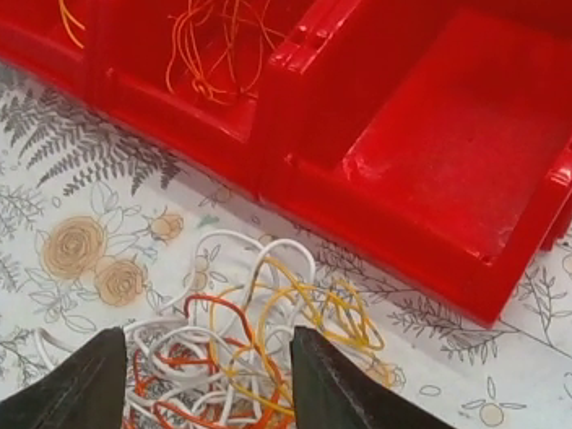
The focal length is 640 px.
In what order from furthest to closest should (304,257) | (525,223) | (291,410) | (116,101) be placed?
(116,101) > (304,257) > (291,410) > (525,223)

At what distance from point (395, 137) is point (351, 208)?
75 mm

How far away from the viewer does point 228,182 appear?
317 millimetres

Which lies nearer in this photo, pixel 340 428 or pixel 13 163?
pixel 340 428

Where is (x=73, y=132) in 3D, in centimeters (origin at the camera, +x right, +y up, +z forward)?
(-13.4, 5.2, 39.5)

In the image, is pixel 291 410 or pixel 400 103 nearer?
pixel 291 410

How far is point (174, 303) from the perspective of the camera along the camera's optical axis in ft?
1.052

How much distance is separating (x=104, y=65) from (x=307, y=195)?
13.9 centimetres

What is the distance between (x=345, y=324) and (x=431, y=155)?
98 millimetres

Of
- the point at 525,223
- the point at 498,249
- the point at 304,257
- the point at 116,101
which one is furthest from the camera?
the point at 116,101

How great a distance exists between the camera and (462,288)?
260 millimetres

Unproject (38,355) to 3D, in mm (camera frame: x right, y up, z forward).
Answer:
(-131, -74, 321)

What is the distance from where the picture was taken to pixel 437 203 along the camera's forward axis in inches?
12.54

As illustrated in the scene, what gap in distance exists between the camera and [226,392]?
292 millimetres

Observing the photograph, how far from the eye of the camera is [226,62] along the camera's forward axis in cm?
39.0

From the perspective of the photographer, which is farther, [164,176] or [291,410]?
[164,176]

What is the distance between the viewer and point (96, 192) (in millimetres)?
367

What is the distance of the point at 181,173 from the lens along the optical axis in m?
0.361

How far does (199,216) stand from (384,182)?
0.323 feet

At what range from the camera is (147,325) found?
0.318 metres

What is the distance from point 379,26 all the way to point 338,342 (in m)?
0.147

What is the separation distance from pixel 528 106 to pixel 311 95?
12.0cm

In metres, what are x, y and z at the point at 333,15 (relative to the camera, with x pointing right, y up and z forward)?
(0.020, 0.085, 0.286)
